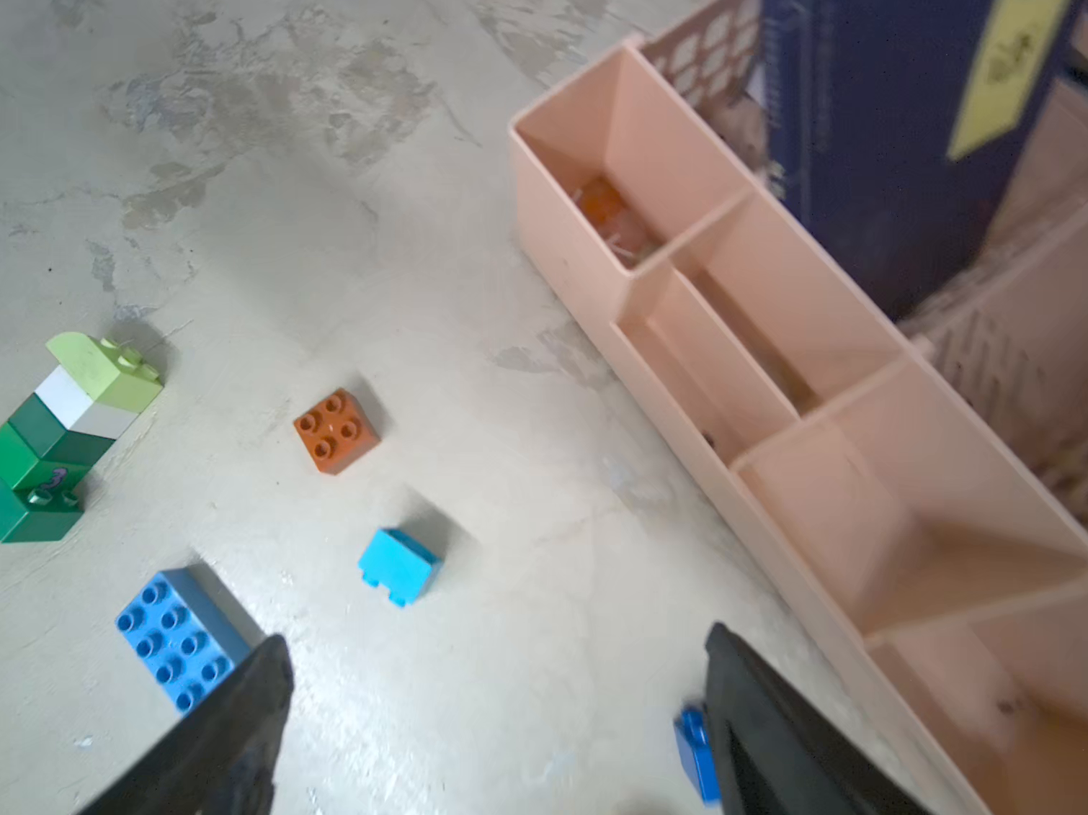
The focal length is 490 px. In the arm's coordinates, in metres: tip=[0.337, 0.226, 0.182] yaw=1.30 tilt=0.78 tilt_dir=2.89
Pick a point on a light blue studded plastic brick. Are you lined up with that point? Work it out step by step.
Light blue studded plastic brick: pixel (186, 642)
Going straight down, the gripper lands at: (506, 608)
Gap right in the image ≈ -0.158 m
Gap up in the image ≈ -0.016 m
Image right, in the arm's axes = (cos(yaw), sin(yaw)) = (cos(1.30), sin(1.30)) = (0.267, 0.964)
Image up, in the arm's axes = (-sin(yaw), cos(yaw)) = (-0.964, 0.267)
Move = gap right × image right + gap up × image up = -0.158 × (0.267, 0.964) + (-0.016) × (-0.964, 0.267) = (-0.027, -0.157) m
Target = tip + move = (0.337, 0.226) + (-0.027, -0.157) = (0.310, 0.069) m
Length of the move = √((-0.027)² + (-0.157)²) = 0.159 m
Lined up (within 0.02 m)? 0.159 ≥ 0.02, so no
